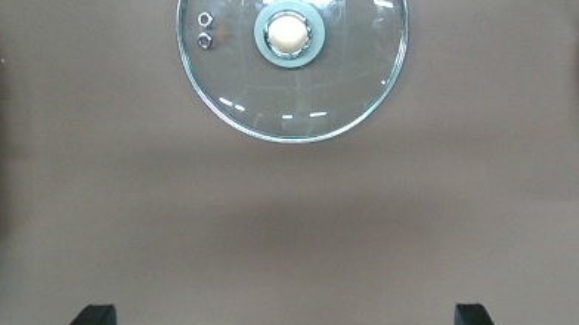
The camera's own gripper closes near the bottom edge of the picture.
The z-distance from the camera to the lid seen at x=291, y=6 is 0.57 m.
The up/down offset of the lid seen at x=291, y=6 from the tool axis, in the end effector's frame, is 0.12 m up.
